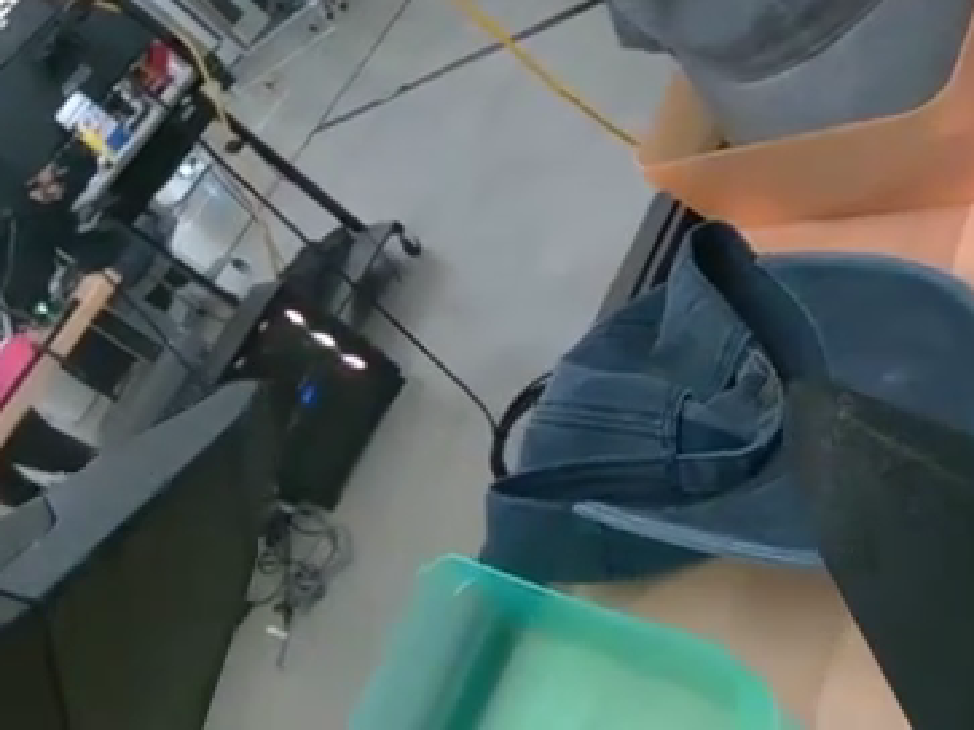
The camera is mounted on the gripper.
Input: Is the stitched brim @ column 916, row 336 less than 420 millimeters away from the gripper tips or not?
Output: Yep.
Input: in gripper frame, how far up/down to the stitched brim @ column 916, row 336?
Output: Down by 98 millimeters.
